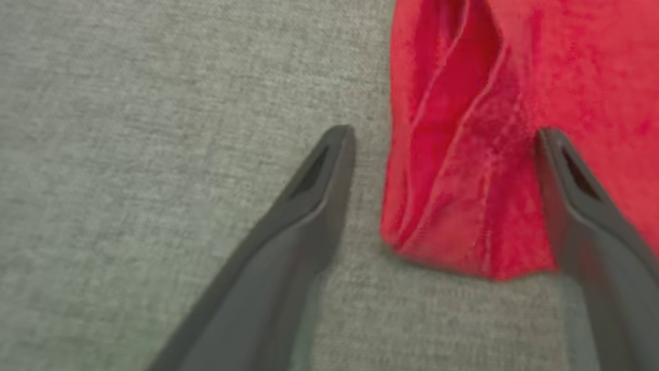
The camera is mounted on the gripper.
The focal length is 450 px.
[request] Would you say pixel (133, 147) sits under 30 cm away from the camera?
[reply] Yes
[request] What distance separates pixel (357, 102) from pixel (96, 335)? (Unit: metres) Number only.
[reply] 0.066
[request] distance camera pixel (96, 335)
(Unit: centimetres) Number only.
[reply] 9.4
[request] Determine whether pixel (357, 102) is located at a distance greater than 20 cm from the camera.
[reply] No
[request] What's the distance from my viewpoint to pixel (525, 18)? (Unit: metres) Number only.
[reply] 0.098
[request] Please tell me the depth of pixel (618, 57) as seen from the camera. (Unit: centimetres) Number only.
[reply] 9.7
